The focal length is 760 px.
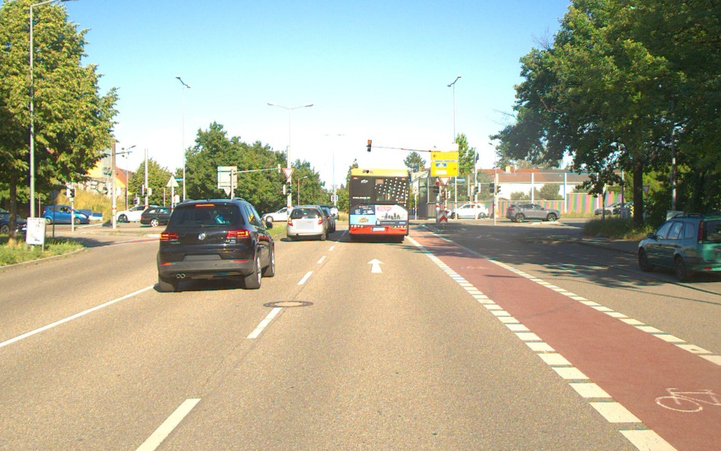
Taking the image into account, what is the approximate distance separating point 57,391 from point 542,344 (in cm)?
505

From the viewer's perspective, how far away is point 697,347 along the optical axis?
8.62 m

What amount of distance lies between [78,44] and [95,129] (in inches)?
131

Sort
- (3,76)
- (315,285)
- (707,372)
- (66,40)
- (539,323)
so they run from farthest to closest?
(66,40), (3,76), (315,285), (539,323), (707,372)

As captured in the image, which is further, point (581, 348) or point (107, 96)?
point (107, 96)

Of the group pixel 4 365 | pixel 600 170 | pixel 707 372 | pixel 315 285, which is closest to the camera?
pixel 707 372

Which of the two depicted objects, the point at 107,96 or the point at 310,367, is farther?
the point at 107,96

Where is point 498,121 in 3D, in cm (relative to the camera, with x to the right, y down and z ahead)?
(670, -480, 3685)

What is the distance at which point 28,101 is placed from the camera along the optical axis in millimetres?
27481

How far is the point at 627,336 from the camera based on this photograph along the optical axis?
9306 millimetres

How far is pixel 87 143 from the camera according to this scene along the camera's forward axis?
29.3 metres

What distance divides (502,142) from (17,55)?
21.2 meters

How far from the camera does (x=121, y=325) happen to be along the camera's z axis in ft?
34.9

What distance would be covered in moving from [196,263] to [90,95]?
60.0 ft

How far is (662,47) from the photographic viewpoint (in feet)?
76.5

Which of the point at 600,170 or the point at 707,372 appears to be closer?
the point at 707,372

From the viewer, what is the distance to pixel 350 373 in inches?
283

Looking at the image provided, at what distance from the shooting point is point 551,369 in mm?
7390

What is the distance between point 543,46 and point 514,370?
3057 centimetres

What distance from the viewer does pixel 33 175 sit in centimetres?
2729

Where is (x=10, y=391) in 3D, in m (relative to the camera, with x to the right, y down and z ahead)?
(-3.02, 1.36, 6.83)

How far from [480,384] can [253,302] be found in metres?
6.56

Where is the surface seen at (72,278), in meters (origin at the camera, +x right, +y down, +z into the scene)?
(-6.86, 1.20, 18.71)
